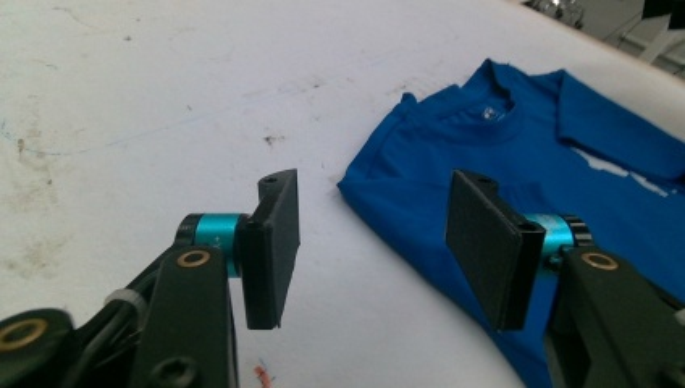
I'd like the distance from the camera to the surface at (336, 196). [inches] In this image, the depth of the surface at (336, 196) is roughly 7.9in.
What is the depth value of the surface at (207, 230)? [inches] In camera coordinates, the surface at (207, 230) has a depth of 3.2in.
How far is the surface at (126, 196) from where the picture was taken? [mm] The camera sees the surface at (126, 196) at a depth of 173mm.
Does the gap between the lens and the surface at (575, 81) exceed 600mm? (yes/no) no
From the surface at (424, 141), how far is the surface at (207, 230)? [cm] The surface at (424, 141) and the surface at (207, 230) are 18.7cm apart.
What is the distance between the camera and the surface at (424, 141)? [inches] The depth of the surface at (424, 141) is 9.5in.
